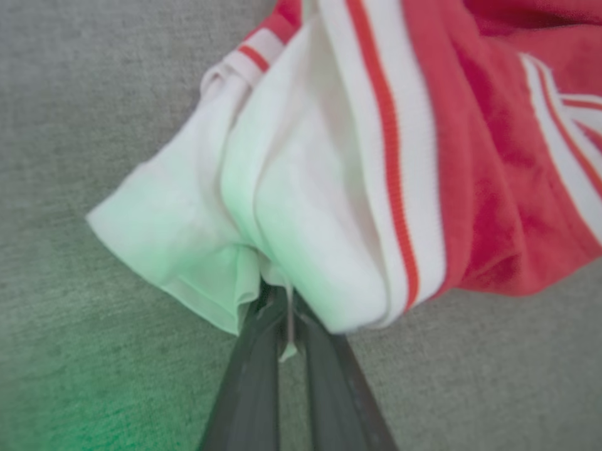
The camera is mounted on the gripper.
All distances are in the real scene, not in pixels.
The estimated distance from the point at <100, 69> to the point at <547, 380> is 0.206 m.
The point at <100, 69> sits 0.101 m from the camera.
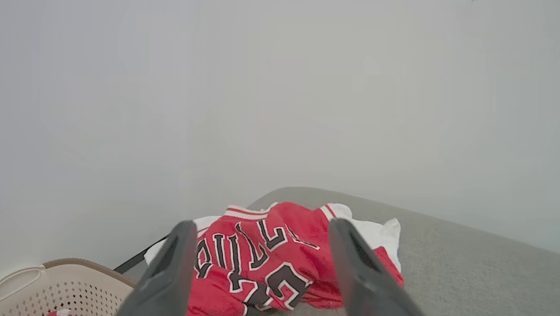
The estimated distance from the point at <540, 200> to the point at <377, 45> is 0.424 m.
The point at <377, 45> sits 0.671 m from the camera.
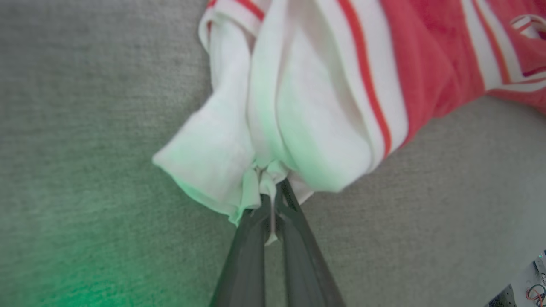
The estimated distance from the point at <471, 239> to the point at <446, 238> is 0.019 m.
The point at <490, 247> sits 0.122 m from the camera.
